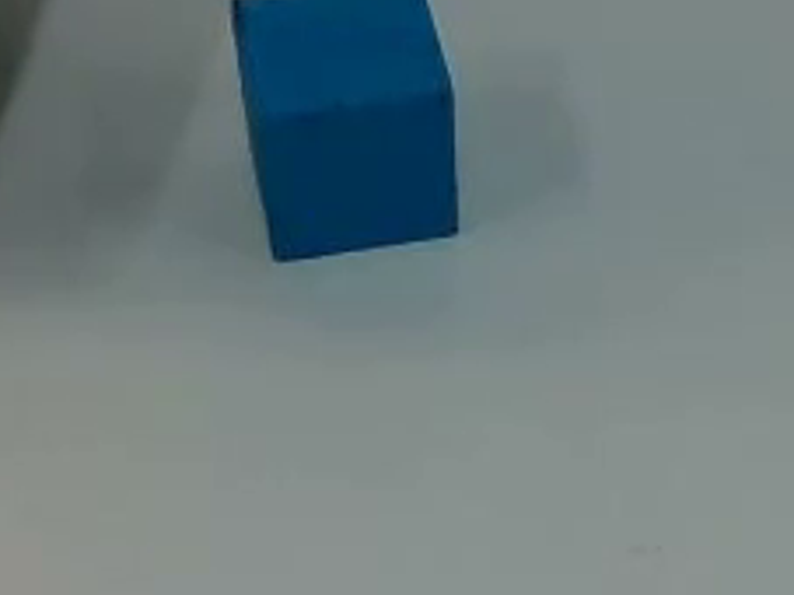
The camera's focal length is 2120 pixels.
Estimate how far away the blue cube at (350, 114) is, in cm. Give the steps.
Real size ~ 4.9 cm
Edges: (251, 129), (452, 100)
Size in the image = sqrt((452 - 251)**2 + (129 - 100)**2) = 203 px
Depth = focal length * real size / size in the image = 2120 * 4.9 / 203 = 51.2 cm
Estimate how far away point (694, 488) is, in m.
0.497
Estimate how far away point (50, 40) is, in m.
0.607
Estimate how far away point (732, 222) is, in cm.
55.5
